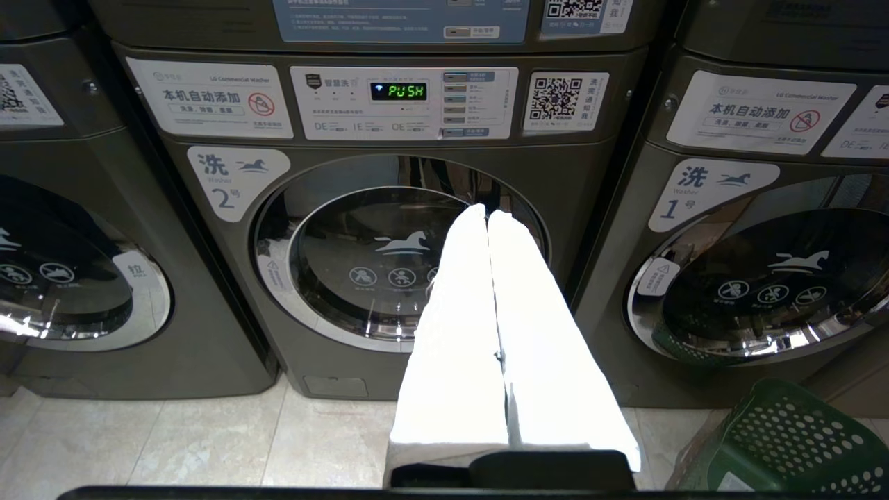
Operator: Length of the white tag @ 764,115 (longest side)?
Robot: ~192 mm
Operator: Which is the far one, the laundry basket or the white tag @ 764,115?
Robot: The laundry basket
Operator: How far is the white tag @ 764,115 located from the washer @ 128,328?
Robot: ~1198 mm
Operator: Estimate depth: the washer @ 128,328.
Robot: ~959 mm
